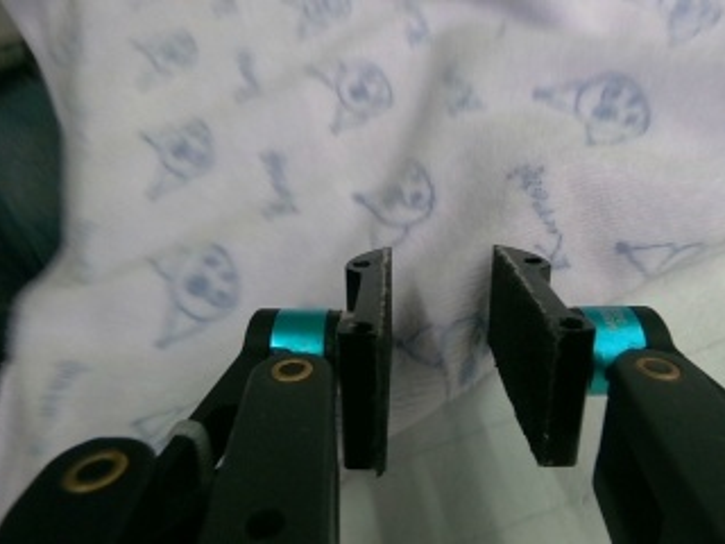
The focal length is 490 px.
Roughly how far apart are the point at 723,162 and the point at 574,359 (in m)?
0.096

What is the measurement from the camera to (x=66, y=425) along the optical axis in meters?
0.109

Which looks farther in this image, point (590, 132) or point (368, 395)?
point (590, 132)

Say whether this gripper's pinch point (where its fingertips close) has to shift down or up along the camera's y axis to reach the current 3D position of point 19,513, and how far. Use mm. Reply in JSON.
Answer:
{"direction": "down", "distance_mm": 17}

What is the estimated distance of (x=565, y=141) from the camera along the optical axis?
0.446ft

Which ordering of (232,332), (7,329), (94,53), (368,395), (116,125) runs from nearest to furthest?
(368,395) < (232,332) < (116,125) < (94,53) < (7,329)

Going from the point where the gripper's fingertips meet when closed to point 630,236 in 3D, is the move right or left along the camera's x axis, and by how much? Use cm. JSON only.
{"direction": "right", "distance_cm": 5.4}

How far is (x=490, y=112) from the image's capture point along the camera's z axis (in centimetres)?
14.4

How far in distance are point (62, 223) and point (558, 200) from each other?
30.0 cm

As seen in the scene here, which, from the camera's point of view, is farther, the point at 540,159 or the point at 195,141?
the point at 195,141

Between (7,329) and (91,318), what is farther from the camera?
(7,329)

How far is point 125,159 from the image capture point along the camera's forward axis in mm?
164

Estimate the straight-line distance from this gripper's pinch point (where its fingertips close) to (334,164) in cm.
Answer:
5.9

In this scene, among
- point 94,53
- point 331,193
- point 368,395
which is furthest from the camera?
point 94,53

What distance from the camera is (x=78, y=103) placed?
0.183 m

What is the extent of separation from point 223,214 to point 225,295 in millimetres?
26

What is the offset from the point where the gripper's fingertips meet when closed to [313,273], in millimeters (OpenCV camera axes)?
(-28, -6, 22)

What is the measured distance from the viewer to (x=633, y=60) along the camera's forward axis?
0.479 feet

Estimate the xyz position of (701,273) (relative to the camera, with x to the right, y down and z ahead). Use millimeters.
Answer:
(83, 0, 115)

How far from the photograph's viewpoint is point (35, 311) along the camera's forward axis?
0.142 metres

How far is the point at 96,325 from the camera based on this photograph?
136mm

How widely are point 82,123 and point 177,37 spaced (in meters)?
0.049

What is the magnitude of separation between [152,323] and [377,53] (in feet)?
0.369

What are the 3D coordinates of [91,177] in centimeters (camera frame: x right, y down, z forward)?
(-8.6, -3.0, 16.2)

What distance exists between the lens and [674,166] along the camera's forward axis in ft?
0.420

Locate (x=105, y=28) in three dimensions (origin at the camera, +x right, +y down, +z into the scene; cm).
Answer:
(-10.3, -9.8, 20.4)

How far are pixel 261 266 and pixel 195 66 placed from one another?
3.61 inches
